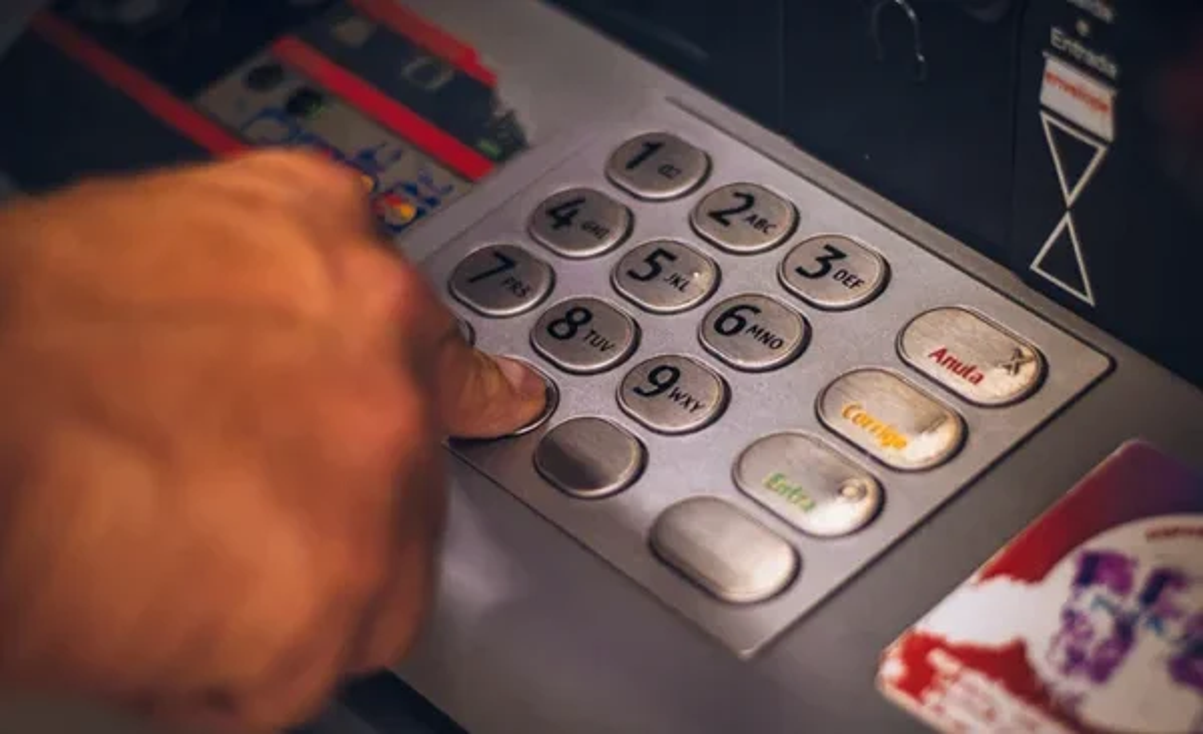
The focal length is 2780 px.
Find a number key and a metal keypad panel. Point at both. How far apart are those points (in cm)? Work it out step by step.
Number key: at (754, 333), depth ≈ 37.0 cm
Metal keypad panel: at (742, 368), depth ≈ 36.7 cm
Difference in the image plane ≈ 0.5 cm
Depth difference = 37.0 - 36.7 = 0.3 cm
Distance = √(difference in the image plane² + depth difference²) = √(0.5² + 0.3²) = 0.6 cm
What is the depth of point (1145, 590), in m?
0.34
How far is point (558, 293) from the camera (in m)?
0.38
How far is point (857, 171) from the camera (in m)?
0.39
